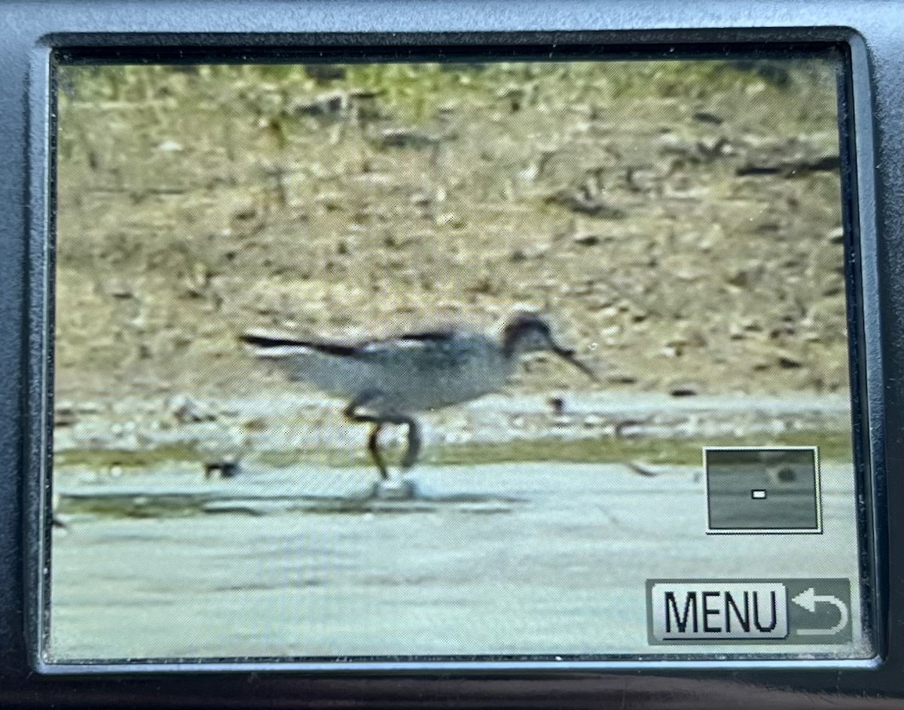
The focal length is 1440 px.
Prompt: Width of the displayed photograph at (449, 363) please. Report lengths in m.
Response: To grasp the displayed photograph at (449, 363), the gripper must open about 0.060m.

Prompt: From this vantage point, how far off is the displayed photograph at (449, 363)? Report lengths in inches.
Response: In camera coordinates, the displayed photograph at (449, 363) has a depth of 4.3in.

